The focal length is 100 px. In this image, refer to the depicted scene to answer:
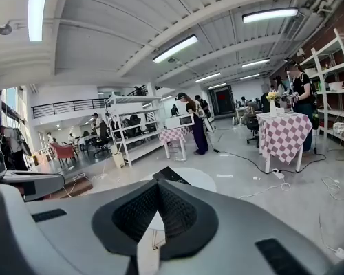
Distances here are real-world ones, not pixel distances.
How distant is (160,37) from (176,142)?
10.910 feet

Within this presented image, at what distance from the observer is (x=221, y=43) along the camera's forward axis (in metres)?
2.34

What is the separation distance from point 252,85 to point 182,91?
3.72 meters

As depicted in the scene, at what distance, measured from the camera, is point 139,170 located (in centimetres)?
226.0

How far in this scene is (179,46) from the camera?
5.978 ft

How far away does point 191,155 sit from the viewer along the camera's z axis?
260.7 centimetres

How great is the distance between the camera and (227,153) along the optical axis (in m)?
2.26

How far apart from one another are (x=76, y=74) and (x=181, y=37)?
9.809 ft

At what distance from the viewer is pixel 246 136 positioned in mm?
3018

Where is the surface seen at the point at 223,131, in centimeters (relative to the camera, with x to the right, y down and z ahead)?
(219.8, -22.9, 422.5)

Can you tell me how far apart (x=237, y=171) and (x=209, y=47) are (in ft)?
11.30

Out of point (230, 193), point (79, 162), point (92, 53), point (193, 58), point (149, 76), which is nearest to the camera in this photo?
point (230, 193)

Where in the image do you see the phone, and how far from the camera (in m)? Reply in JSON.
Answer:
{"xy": [169, 174], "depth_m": 0.561}

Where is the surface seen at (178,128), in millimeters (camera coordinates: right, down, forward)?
(131, -204, 2288)

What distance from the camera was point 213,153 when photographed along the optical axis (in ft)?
8.04

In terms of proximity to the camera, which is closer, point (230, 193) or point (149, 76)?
point (230, 193)

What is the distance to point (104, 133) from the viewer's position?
3.25 m

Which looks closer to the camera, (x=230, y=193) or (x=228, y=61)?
(x=230, y=193)
